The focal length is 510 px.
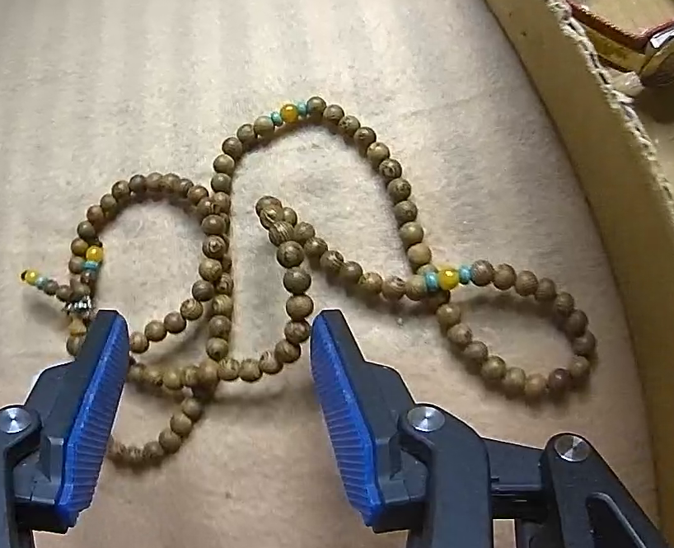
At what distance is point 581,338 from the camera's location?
12.8 centimetres

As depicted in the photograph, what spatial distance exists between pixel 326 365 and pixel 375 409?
0.069 feet

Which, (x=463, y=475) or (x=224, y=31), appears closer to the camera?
(x=463, y=475)

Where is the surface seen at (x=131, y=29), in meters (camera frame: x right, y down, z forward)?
(-0.082, -0.100, 0.178)

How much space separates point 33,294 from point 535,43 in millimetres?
183

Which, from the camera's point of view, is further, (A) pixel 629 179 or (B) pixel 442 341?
(B) pixel 442 341

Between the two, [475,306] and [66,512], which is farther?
[475,306]

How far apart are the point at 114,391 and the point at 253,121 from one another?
3.97 inches

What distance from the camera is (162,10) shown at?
6.98 inches

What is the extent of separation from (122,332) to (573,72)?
0.115m

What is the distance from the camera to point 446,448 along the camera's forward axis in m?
0.080

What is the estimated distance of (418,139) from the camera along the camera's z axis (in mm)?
150

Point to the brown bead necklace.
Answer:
(288,271)

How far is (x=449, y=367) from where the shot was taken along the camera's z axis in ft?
0.449

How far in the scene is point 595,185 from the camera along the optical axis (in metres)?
0.122

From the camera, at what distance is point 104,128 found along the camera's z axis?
0.558 feet

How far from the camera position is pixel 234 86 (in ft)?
0.538

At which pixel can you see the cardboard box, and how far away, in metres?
(634, 172), 0.085 metres

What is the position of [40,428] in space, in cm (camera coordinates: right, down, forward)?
(-4.6, 2.8, 7.1)
